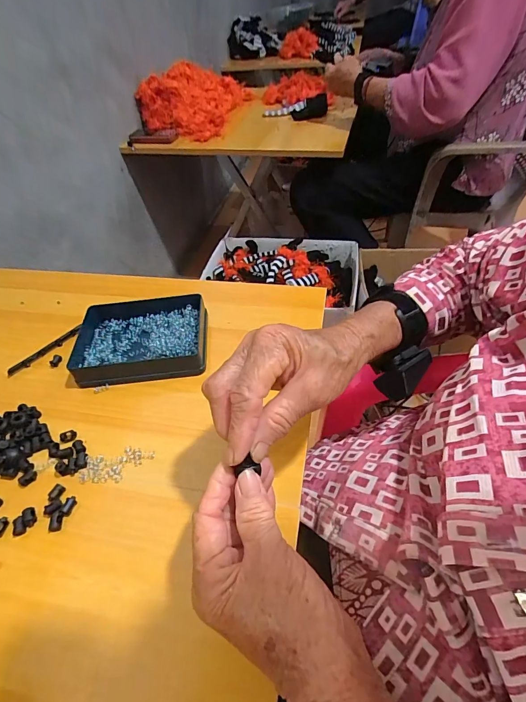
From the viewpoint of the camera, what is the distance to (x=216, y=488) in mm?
229

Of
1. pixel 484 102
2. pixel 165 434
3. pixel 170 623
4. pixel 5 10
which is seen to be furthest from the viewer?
pixel 484 102

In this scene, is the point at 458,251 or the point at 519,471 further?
the point at 458,251

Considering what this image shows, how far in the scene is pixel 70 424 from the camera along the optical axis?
1.223ft

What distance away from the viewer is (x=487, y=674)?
19.1 centimetres

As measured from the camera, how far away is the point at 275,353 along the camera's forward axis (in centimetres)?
23.3

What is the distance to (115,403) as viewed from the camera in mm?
389

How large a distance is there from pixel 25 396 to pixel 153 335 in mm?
157

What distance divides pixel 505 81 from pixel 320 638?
1036 mm

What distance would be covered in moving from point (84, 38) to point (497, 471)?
1.064 m

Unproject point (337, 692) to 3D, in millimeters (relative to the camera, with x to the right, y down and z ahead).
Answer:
(34, 158, 164)

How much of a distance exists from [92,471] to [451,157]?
97.0 centimetres

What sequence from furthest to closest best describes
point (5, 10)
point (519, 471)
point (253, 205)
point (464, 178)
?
point (253, 205) > point (464, 178) > point (5, 10) > point (519, 471)

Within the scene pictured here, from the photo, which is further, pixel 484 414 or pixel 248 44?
pixel 248 44

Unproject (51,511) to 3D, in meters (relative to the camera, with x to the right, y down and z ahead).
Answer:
(-0.183, 0.139, 0.309)

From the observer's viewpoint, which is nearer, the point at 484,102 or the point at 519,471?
the point at 519,471

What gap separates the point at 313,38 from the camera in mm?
1606

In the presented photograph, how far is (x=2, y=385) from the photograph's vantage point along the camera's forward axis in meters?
0.417

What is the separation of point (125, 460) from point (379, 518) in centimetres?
23.2

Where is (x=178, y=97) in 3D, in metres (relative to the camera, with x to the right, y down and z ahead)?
(-0.233, -0.699, 0.993)

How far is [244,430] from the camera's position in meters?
0.225

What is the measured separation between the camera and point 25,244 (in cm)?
69.4

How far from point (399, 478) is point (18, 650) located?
302 mm
